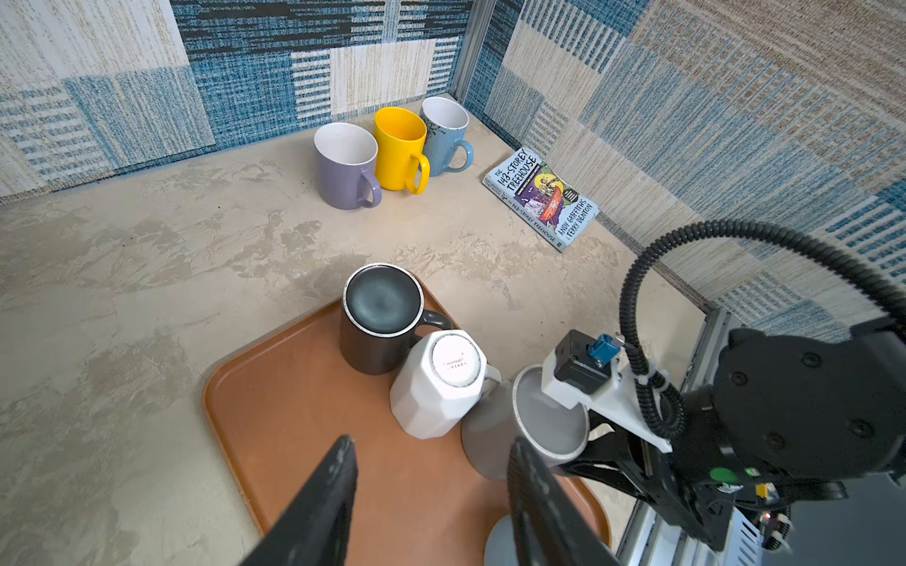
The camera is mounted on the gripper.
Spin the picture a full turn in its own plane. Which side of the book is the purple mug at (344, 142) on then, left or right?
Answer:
Left.
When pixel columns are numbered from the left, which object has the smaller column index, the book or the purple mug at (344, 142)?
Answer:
The purple mug.
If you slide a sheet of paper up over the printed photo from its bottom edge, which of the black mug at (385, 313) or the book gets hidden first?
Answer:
The black mug.
